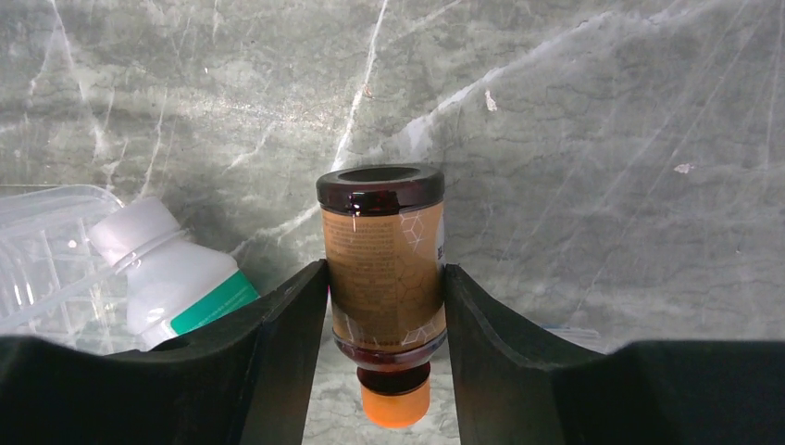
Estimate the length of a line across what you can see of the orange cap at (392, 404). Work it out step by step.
True size ≈ 2.5 cm
Opposite edges: (364, 408), (429, 401)
Apparent size = √((429 - 364)² + (408 - 401)²) = 65 px
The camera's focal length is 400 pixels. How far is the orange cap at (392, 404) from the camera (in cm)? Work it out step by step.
Depth = focal length × true size / apparent size = 400 × 2.5 / 65 = 15.4 cm
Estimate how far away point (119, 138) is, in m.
0.18
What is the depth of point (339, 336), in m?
0.15
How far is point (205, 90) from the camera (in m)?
0.17
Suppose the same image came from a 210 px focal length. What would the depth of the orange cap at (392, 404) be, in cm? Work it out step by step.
Depth = focal length × true size / apparent size = 210 × 2.5 / 65 = 8.1 cm
